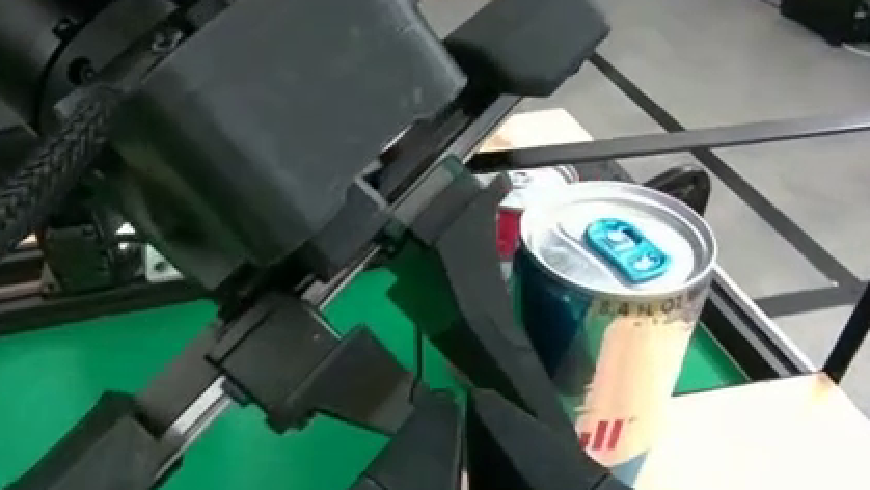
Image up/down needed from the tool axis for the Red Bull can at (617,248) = Up
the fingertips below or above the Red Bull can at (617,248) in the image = Below
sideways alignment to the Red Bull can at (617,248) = Right 0.043 metres
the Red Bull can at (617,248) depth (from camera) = 0.174 metres
